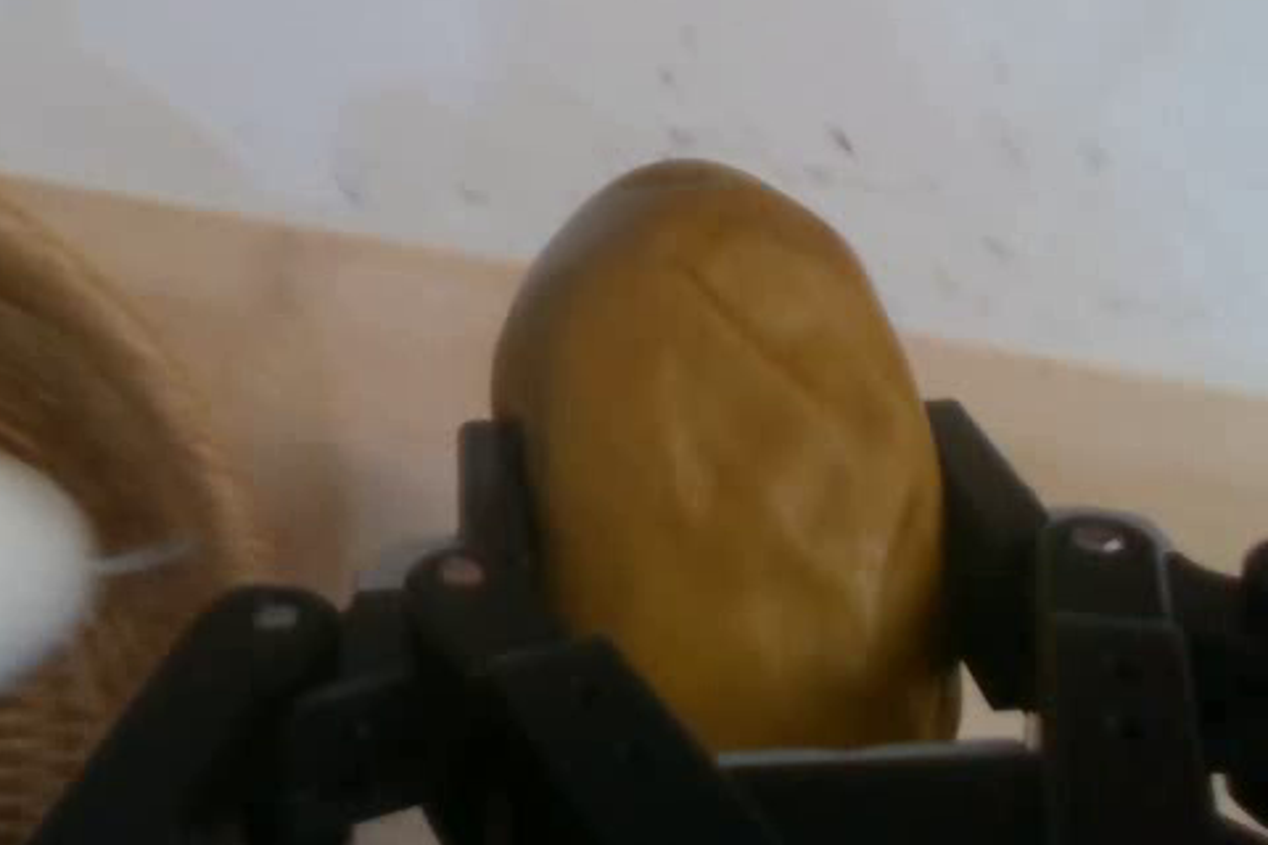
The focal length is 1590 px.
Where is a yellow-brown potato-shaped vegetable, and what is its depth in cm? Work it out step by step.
Pixel: (701, 376)
Edge pixels: (539, 526), (923, 415)
Size in pixels = sqrt((923 - 539)^2 + (526 - 415)^2) = 400 px
Actual size: about 4.1 cm
Distance from the camera = focal length * actual size / size in pixels = 1590 * 4.1 / 400 = 16.3 cm
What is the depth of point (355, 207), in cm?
37.7
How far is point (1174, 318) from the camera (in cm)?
36.6
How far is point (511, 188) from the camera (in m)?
0.379
